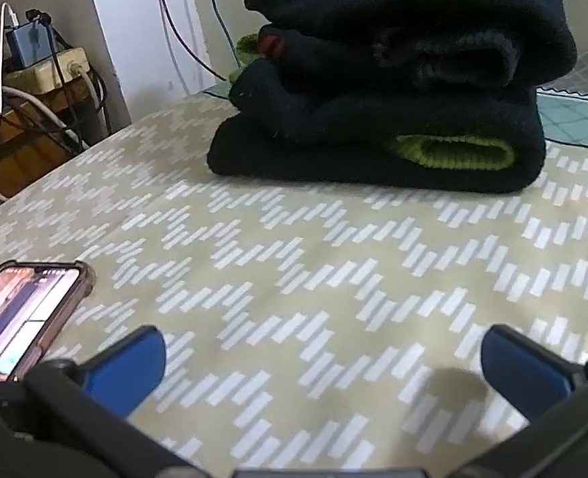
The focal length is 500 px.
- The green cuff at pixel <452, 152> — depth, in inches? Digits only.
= 9.4
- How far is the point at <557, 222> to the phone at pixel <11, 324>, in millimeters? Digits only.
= 259
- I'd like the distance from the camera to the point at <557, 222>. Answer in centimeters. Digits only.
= 20.7
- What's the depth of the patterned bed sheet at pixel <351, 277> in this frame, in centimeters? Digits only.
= 20.9
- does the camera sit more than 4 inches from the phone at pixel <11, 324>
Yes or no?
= yes
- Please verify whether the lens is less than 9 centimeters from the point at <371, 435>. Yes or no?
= no
